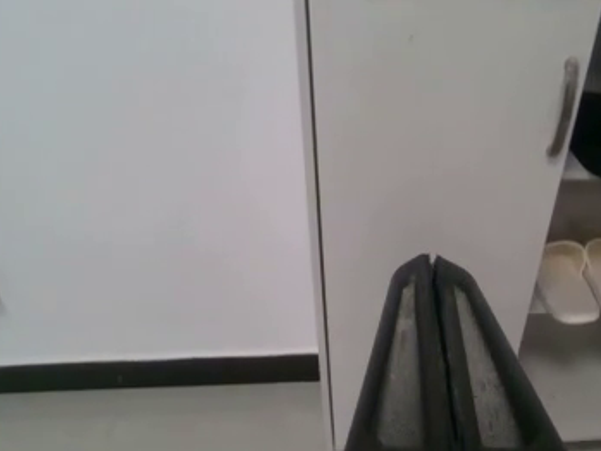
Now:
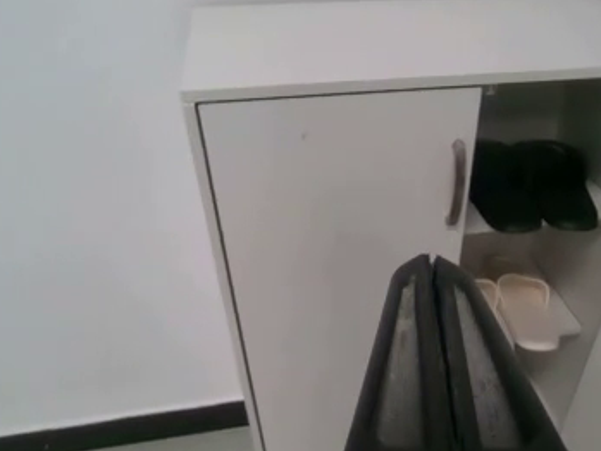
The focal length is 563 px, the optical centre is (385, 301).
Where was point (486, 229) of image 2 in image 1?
[585, 176]
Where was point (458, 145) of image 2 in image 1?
[571, 65]
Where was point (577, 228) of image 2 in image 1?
out of view
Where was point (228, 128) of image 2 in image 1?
[336, 24]
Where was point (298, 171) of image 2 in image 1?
[402, 78]
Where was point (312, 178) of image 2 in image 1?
[415, 88]
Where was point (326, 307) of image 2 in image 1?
[412, 237]
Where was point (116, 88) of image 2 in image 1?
[222, 14]
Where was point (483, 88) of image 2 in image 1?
out of view
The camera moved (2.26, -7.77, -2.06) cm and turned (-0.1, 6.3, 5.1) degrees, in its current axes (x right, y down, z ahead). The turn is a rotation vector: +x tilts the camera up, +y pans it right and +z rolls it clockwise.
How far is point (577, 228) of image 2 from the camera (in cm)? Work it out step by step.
In image 1: out of view, so can't triangulate
Depth by eye ≈ 71.2 cm
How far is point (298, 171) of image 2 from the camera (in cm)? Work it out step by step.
In image 1: (402, 78)
Lens distortion: small
Corrected for the turn = (402, 78) rotated by (0.1, -6.3, -5.1) degrees = (320, 78)
Shift in y = 78 − 171 = -93 px
Pixels from centre = 78 − 301 = -223 px
Depth = (focal length × move down − pixels from centre × move ahead) ÷ shift = (563 × (-7.77) − (-223) × (-2.06)) ÷ (-93) = (-4374.51 − 459.38) ÷ (-93) = -4833.89 ÷ (-93) = 52.0 cm
